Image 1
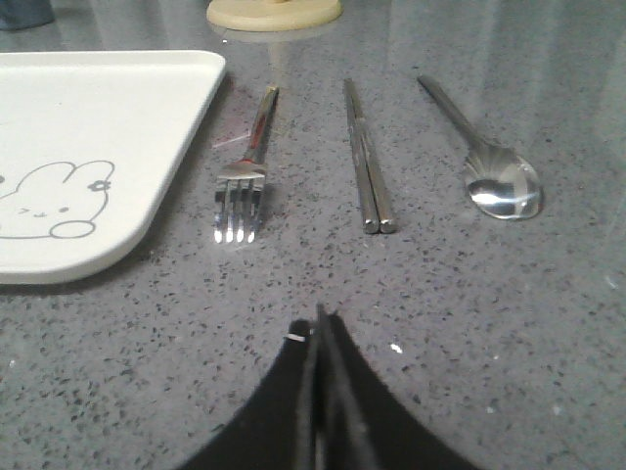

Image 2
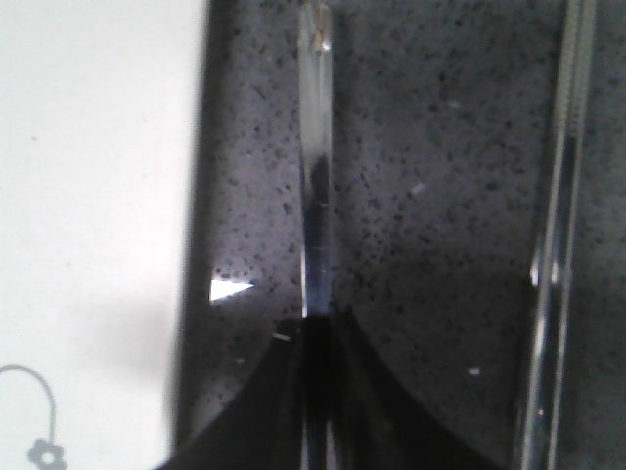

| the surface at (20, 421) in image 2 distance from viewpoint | 5.6 in |
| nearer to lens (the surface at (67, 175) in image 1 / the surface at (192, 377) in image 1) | The surface at (192, 377) in image 1 |
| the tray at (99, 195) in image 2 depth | 5.4 in |
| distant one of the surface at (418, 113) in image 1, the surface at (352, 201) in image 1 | The surface at (418, 113) in image 1 |
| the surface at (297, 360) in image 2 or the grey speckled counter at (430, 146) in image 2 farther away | The grey speckled counter at (430, 146) in image 2 |
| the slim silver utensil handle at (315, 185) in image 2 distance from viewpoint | 5.2 in |
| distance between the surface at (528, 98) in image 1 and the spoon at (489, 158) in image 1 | 4.2 in |
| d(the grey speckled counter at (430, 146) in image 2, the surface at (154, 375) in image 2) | 4.0 in |
